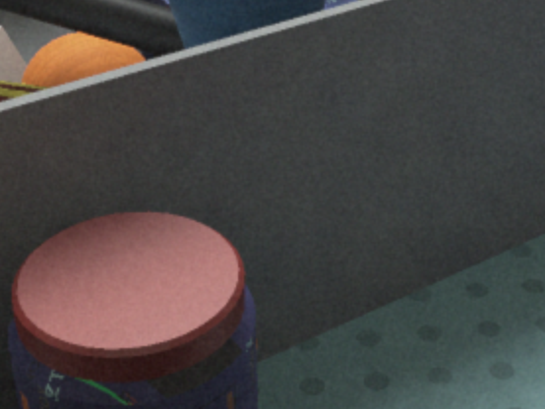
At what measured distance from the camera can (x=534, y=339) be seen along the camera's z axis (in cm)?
61.1

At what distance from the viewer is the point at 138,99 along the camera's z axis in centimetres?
49.1

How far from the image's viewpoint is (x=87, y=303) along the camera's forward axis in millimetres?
448

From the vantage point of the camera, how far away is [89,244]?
0.474 m

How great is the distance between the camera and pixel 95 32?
0.658m

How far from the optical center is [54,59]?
0.691m
